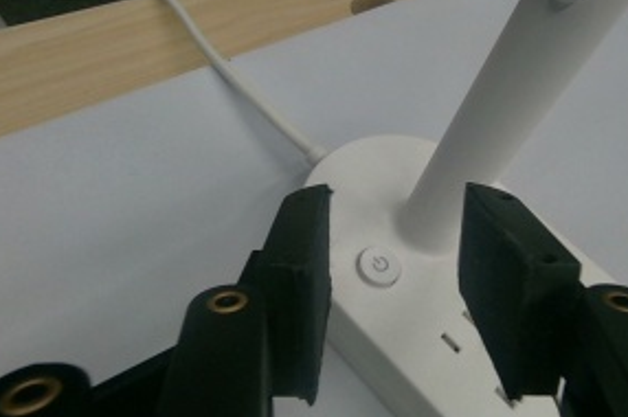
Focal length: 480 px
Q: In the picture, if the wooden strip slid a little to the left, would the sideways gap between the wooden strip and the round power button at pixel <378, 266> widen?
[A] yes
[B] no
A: A
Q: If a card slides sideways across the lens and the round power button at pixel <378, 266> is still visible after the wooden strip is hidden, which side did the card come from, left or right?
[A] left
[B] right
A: A
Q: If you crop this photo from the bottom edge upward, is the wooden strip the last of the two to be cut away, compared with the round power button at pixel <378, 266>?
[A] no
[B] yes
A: B
